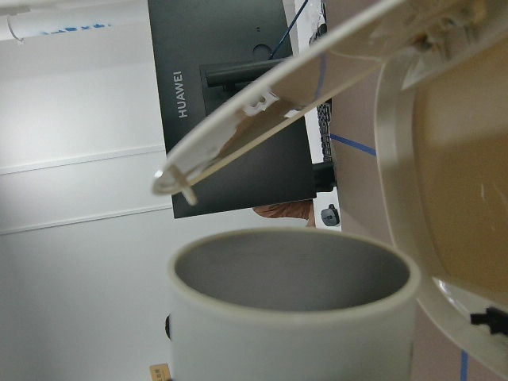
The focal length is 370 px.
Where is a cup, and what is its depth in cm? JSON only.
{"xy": [274, 305], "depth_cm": 15.5}
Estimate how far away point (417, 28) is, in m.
0.137
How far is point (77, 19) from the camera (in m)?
2.041
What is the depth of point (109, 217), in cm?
268.5
